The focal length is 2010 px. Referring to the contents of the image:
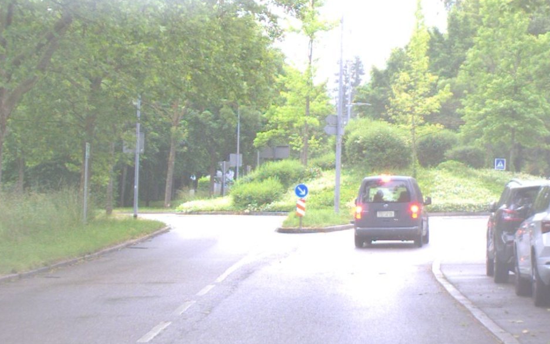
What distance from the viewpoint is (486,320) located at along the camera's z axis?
22.2m

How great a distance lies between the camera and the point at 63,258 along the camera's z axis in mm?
37739

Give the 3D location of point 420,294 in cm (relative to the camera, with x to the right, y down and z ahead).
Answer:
(197, 165, 2716)

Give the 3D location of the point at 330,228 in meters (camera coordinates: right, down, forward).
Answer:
(1.69, 1.70, 61.15)

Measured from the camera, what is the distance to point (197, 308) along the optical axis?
80.9 ft

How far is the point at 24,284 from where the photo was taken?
99.8 feet

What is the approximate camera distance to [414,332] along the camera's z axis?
2040cm

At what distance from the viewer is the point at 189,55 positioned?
178 ft

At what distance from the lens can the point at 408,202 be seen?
5084 cm

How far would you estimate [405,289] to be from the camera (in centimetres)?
2871

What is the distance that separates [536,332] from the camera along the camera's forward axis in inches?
776
